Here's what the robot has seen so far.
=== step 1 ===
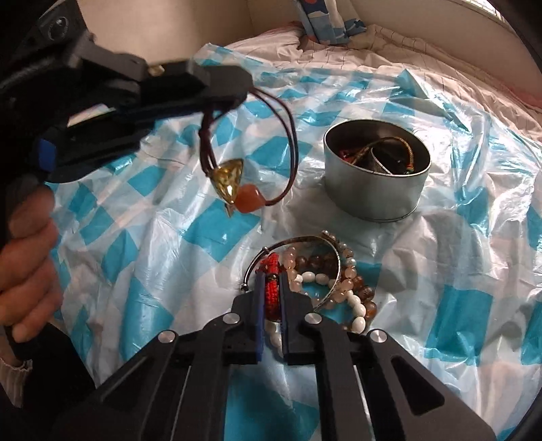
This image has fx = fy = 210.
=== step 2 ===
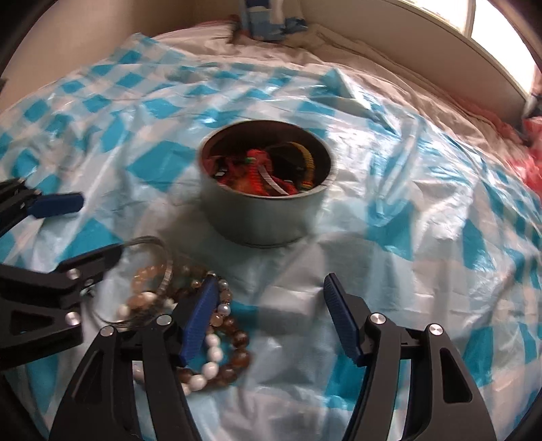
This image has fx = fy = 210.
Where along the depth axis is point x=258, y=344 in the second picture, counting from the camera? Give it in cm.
10.5 centimetres.
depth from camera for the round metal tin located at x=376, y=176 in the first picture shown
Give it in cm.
12.7 centimetres.
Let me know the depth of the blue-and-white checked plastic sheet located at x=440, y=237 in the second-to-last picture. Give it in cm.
11.9 centimetres.
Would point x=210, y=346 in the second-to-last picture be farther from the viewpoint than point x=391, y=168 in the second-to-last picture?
Nope.
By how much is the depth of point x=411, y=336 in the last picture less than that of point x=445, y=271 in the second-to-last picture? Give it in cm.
4.2 centimetres.
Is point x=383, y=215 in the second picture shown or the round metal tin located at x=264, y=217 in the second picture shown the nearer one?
The round metal tin located at x=264, y=217 in the second picture shown.
